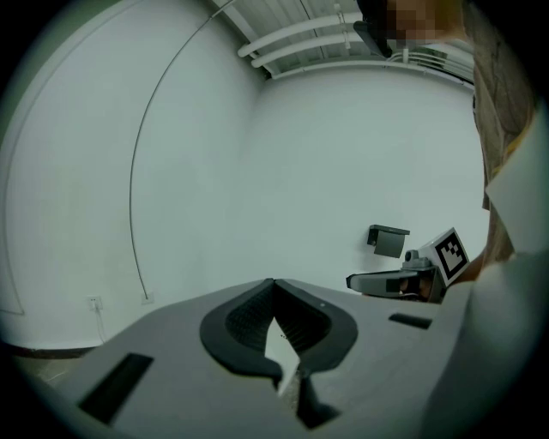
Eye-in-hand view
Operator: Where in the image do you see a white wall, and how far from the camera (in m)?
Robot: <326, 171>, 0.764 meters
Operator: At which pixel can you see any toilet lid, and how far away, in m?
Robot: can't see any toilet lid
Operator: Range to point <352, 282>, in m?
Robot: about 0.186 meters
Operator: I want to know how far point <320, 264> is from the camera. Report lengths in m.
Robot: about 0.698 meters
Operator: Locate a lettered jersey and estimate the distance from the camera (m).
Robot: not visible
